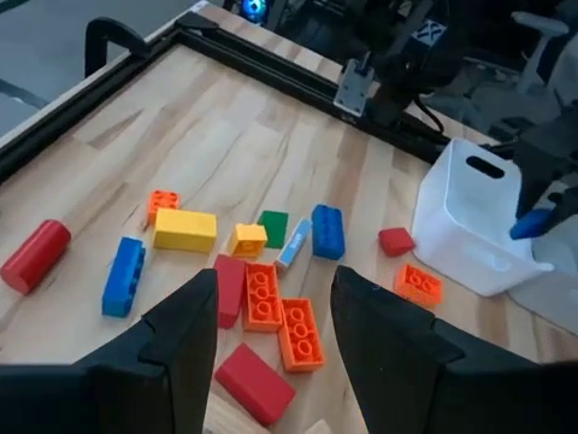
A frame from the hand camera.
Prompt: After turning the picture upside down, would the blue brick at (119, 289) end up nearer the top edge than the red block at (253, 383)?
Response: No

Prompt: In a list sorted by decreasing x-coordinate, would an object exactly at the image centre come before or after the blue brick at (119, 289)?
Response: Before

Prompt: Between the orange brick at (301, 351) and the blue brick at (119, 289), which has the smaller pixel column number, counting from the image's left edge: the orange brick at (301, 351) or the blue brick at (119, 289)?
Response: The blue brick

